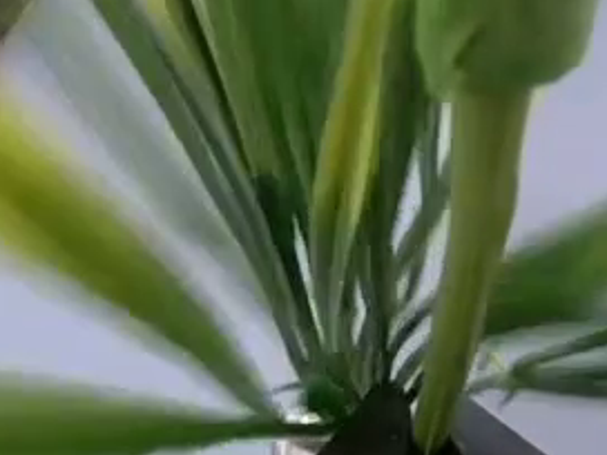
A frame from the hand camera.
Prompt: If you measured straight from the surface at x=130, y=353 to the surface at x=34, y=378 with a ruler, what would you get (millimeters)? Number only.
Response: 45

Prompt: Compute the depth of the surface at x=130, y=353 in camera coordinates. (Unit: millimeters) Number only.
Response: 335

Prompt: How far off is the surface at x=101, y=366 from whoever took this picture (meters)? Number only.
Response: 0.333

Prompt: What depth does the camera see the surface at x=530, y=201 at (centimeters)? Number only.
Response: 34.6

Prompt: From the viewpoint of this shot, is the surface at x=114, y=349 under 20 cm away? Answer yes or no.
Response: no

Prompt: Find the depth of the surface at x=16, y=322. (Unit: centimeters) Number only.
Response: 35.4

